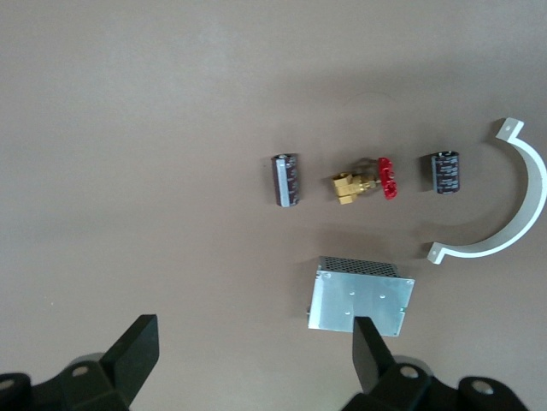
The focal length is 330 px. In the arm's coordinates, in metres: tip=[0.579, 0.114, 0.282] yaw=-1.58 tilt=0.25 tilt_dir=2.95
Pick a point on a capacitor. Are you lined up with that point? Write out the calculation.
Capacitor: at (285, 171)
Where the gripper would land: (277, 190)
Offset right in the image ≈ 0.011 m
Offset up in the image ≈ 0.024 m
Image right, in the arm's axes = (cos(yaw), sin(yaw)) = (cos(-1.58), sin(-1.58)) = (-0.009, -1.000)
Image up, in the arm's axes = (-sin(yaw), cos(yaw)) = (1.000, -0.009)
Move = offset right × image right + offset up × image up = 0.011 × (-0.009, -1.000) + 0.024 × (1.000, -0.009) = (0.024, -0.011) m
Goal = tip + move = (0.579, 0.114) + (0.024, -0.011) = (0.603, 0.103) m
Distance to move = √(0.024² + (-0.011)²) = 0.026 m
Lined up (within 0.02 m)? 0.026 ≥ 0.02, so no
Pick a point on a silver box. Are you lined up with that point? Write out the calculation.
Silver box: at (352, 288)
Where the gripper would land: (277, 190)
Offset right in the image ≈ 0.099 m
Offset up in the image ≈ -0.137 m
Image right, in the arm's axes = (cos(yaw), sin(yaw)) = (cos(-1.58), sin(-1.58)) = (-0.009, -1.000)
Image up, in the arm's axes = (-sin(yaw), cos(yaw)) = (1.000, -0.009)
Move = offset right × image right + offset up × image up = 0.099 × (-0.009, -1.000) + (-0.137) × (1.000, -0.009) = (-0.138, -0.098) m
Goal = tip + move = (0.579, 0.114) + (-0.138, -0.098) = (0.441, 0.016) m
Distance to move = √((-0.138)² + (-0.098)²) = 0.169 m
Lined up (within 0.02 m)? 0.169 ≥ 0.02, so no
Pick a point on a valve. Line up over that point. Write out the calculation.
Valve: at (350, 184)
Where the gripper would land: (277, 190)
Offset right in the image ≈ 0.091 m
Offset up in the image ≈ 0.006 m
Image right, in the arm's axes = (cos(yaw), sin(yaw)) = (cos(-1.58), sin(-1.58)) = (-0.009, -1.000)
Image up, in the arm's axes = (-sin(yaw), cos(yaw)) = (1.000, -0.009)
Move = offset right × image right + offset up × image up = 0.091 × (-0.009, -1.000) + 0.006 × (1.000, -0.009) = (0.005, -0.091) m
Goal = tip + move = (0.579, 0.114) + (0.005, -0.091) = (0.584, 0.023) m
Distance to move = √(0.005² + (-0.091)²) = 0.091 m
Lined up to begin with (within 0.02 m)? 0.091 ≥ 0.02, so no
